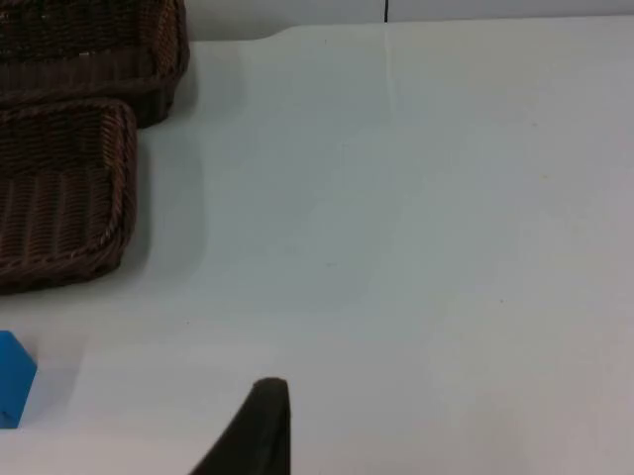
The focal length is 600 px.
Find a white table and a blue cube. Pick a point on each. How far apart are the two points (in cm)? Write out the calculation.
White table: pixel (415, 228), depth: about 51.5 cm
Blue cube: pixel (15, 391), depth: about 41.1 cm
Difference across the image: about 31.0 cm
Depth difference = 51.5 - 41.1 = 10.4 cm
Distance = sqrt(difference across the image^2 + depth difference^2) = sqrt(31.0^2 + 10.4^2) = 32.7 cm
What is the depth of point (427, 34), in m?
0.710
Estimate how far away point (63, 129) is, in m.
0.544
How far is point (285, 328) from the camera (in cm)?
45.5
